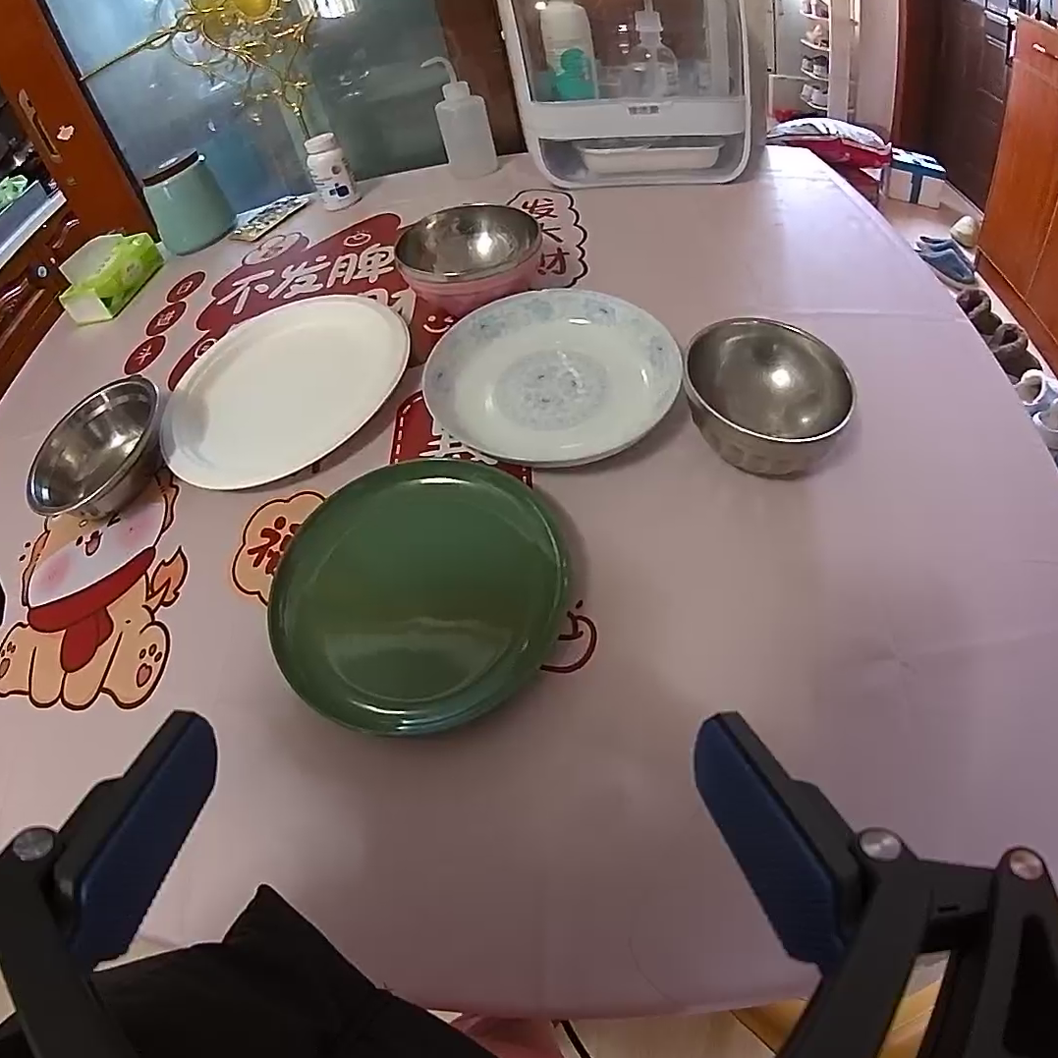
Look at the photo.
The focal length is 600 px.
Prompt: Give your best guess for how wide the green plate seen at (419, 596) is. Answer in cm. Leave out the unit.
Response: 18

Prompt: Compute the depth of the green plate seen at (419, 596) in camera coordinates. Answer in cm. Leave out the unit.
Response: 34

